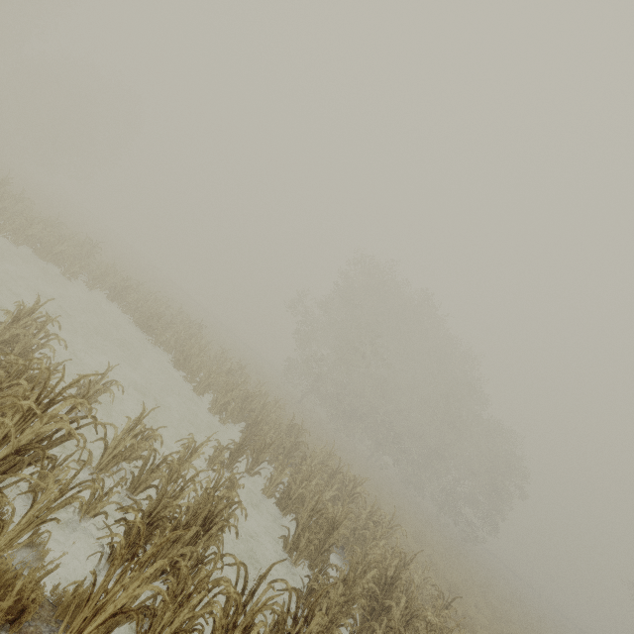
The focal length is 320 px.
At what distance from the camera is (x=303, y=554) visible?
7.79 m

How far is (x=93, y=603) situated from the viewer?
2.92 metres

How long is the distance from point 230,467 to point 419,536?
14.7 metres

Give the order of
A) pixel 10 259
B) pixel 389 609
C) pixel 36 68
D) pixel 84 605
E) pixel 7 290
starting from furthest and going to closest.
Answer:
pixel 36 68, pixel 10 259, pixel 7 290, pixel 389 609, pixel 84 605

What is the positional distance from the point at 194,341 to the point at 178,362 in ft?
7.91

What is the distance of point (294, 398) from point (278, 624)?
31245mm

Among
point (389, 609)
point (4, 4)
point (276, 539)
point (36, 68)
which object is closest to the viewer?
point (389, 609)

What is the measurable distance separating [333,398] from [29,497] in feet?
91.9

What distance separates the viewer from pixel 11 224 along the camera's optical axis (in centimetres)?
1338

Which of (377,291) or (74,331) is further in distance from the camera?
(377,291)

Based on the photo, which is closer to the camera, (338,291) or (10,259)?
(10,259)

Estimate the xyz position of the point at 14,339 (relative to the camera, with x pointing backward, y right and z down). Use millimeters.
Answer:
(-7000, -6683, 492)

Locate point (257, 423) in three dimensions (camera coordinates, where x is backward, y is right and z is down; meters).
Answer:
(-12.68, -2.40, 4.26)

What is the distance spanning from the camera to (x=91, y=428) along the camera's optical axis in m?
7.74

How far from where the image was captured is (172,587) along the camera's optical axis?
351 cm

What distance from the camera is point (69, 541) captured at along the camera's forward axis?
483 centimetres

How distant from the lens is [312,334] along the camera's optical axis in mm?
32031

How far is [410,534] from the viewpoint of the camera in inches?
673

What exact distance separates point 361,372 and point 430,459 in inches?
410

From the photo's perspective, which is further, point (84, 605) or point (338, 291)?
point (338, 291)
